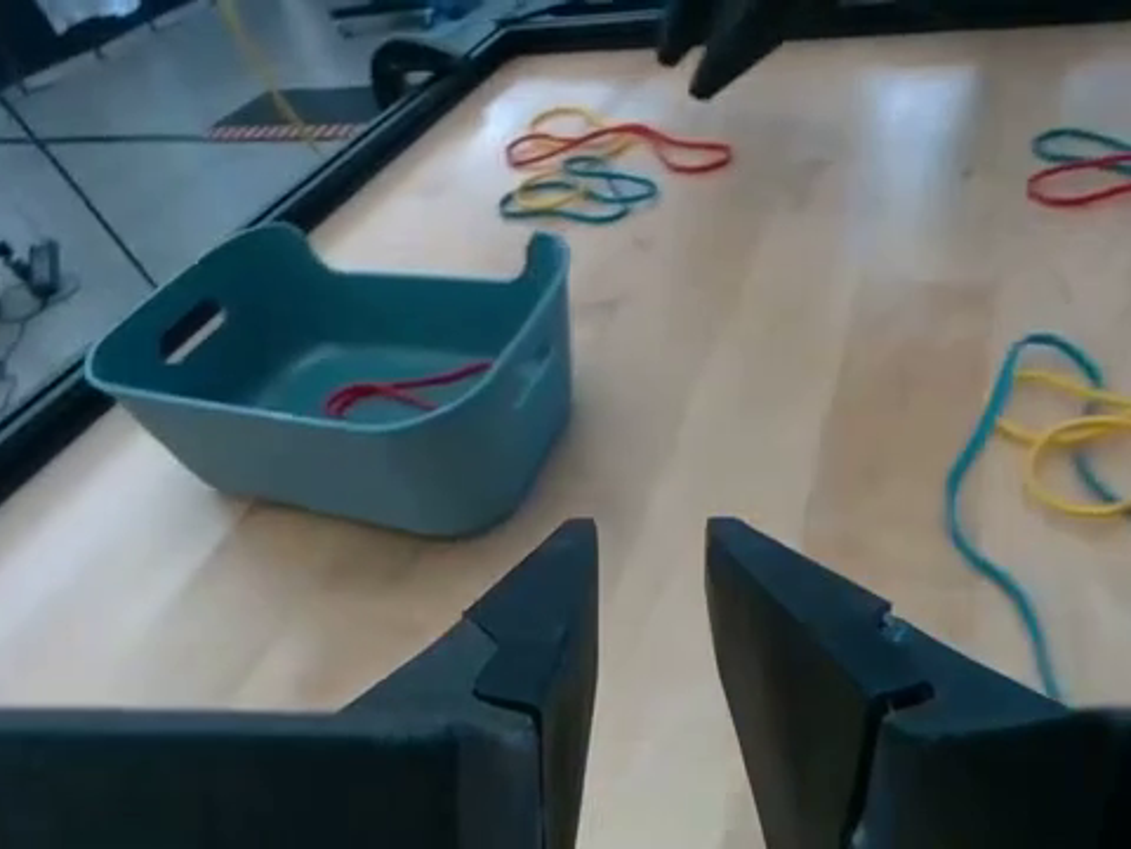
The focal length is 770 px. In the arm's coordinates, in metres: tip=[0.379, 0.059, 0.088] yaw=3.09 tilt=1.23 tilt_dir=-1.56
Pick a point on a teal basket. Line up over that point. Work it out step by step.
Teal basket: at (269, 328)
Going straight down, the gripper lands at: (695, 840)
Offset right in the picture ≈ -0.152 m
Offset up in the picture ≈ 0.198 m
Picture right, in the arm's axes = (cos(yaw), sin(yaw)) = (cos(3.09), sin(3.09)) = (-0.999, 0.052)
Picture up, in the arm's axes = (-sin(yaw), cos(yaw)) = (-0.052, -0.999)
Move = offset right · picture right + offset up · picture up = -0.152 · (-0.999, 0.052) + 0.198 · (-0.052, -0.999) = (0.142, -0.206) m
New position = tip + move = (0.379, 0.059) + (0.142, -0.206) = (0.521, -0.147) m
Distance to move = √(0.142² + (-0.206)²) = 0.250 m
Already lined up (within 0.02 m)? 0.250 ≥ 0.02, so no
